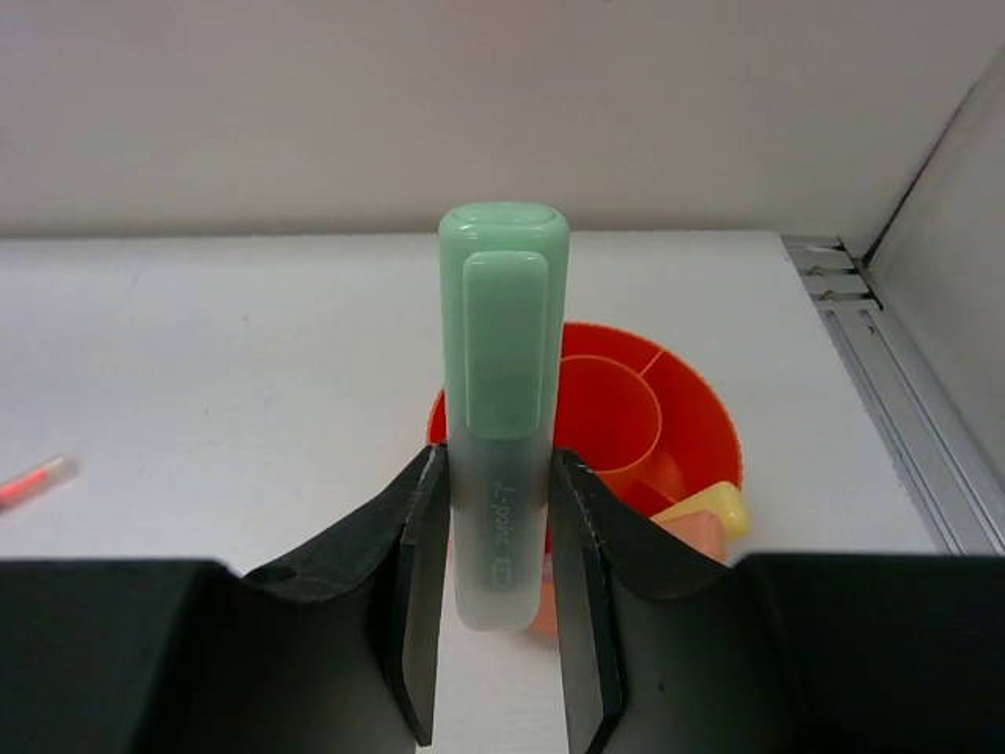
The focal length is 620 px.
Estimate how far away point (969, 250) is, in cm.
46.4
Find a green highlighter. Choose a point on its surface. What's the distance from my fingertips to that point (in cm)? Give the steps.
Where the fingertips would meet: pixel (497, 461), depth ≈ 14.9 cm
Green highlighter: pixel (504, 250), depth ≈ 11.3 cm
Forward = object depth - fingertip depth = 11.3 - 14.9 = -3.6 cm
Right of the fingertips ≈ 0.1 cm
Down from the fingertips ≈ -4.3 cm
Straight-line distance = √(forward² + right² + down²) = √((-3.6)² + 0.1² + (-4.3)²) = 5.6 cm
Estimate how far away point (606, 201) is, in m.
0.511
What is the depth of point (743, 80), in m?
0.434
